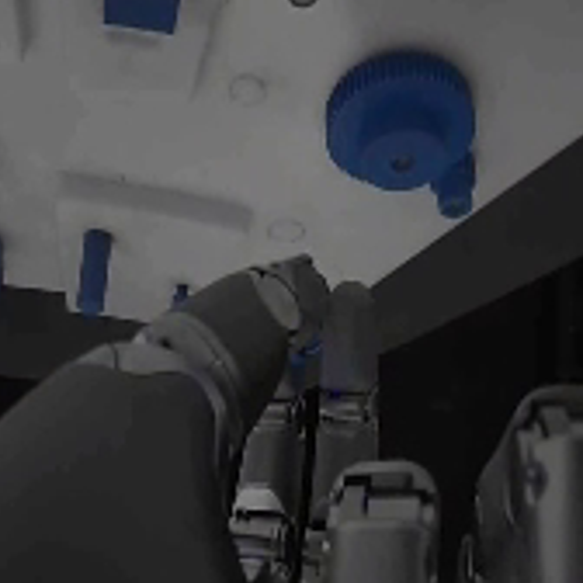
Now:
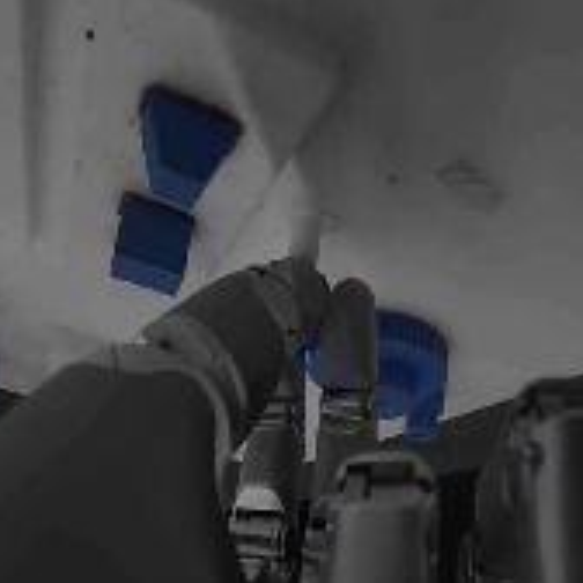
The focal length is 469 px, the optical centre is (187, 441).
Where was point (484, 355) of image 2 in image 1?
[509, 99]
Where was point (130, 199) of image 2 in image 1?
out of view
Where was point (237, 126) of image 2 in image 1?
out of view
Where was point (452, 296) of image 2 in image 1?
[467, 16]
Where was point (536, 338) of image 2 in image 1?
[562, 63]
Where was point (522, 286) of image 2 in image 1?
out of view
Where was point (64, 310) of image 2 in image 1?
[68, 143]
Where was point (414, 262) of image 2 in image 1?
out of view
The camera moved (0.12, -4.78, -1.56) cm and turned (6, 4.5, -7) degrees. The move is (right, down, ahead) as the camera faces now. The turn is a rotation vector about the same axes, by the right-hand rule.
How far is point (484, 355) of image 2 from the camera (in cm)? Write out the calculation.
Match in image 1: (509, 99)
Lens distortion: too large to triangulate
Estimated depth ≈ 17.6 cm
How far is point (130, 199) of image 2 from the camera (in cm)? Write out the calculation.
Match in image 1: out of view, so can't triangulate
Estimated depth ≈ 12.9 cm
